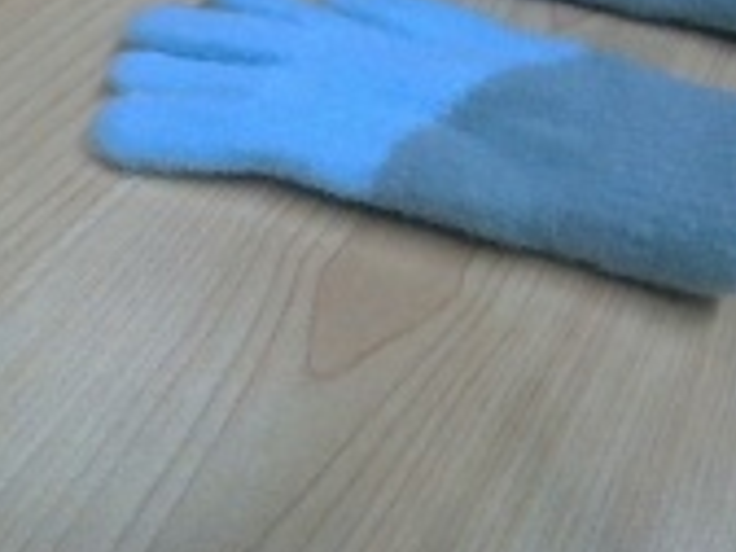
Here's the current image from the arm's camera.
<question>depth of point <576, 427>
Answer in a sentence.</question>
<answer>The range from the camera to point <576, 427> is 15.9 centimetres.</answer>
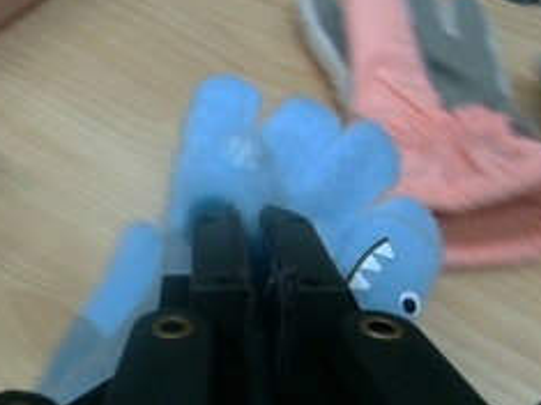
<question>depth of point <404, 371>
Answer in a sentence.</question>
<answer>The range from the camera to point <404, 371> is 6.4 centimetres.</answer>
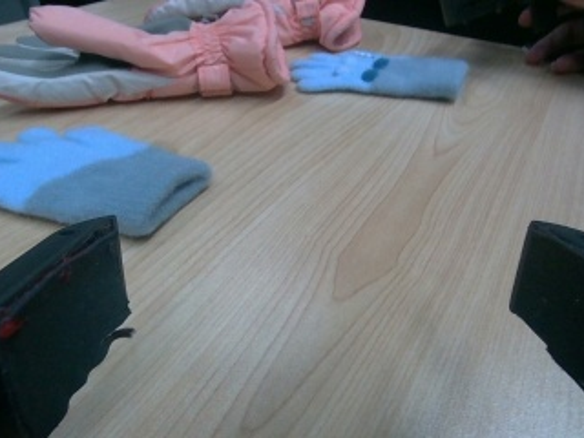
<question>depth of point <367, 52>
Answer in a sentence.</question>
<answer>The range from the camera to point <367, 52> is 37.3 centimetres.</answer>
